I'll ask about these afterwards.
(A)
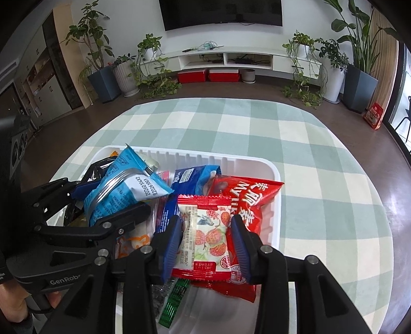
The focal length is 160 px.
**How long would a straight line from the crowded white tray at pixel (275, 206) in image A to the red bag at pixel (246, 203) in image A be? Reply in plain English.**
The segment joining the crowded white tray at pixel (275, 206) in image A and the red bag at pixel (246, 203) in image A has a length of 3.1 centimetres.

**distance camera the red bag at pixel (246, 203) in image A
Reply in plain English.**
The z-distance from the camera to the red bag at pixel (246, 203) in image A is 12.9 centimetres.

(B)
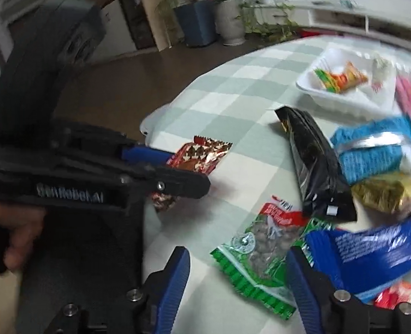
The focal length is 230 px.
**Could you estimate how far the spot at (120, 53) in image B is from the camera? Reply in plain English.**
The camera is separated from the spot at (120, 53) in image B by 324.0 centimetres.

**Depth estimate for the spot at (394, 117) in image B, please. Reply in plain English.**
The scene depth at the spot at (394, 117) in image B is 16.4 centimetres.

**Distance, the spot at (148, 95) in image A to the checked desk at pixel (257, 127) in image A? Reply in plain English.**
A straight line from the spot at (148, 95) in image A to the checked desk at pixel (257, 127) in image A would be 178.3 centimetres long.

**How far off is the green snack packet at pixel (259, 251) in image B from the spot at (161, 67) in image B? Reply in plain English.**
The 3D distance between the spot at (161, 67) in image B and the green snack packet at pixel (259, 251) in image B comes to 240.0 centimetres.

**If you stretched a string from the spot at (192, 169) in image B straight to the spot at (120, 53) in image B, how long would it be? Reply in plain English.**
The direct distance between the spot at (192, 169) in image B and the spot at (120, 53) in image B works out to 384.8 centimetres.

